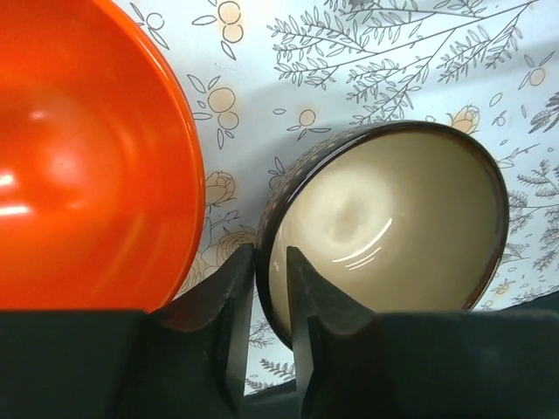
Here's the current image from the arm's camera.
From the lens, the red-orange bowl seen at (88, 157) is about 157 millimeters away.
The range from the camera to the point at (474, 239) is 155 millimeters.
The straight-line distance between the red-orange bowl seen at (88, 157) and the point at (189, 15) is 77 millimeters.
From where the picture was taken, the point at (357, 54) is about 164 millimeters away.
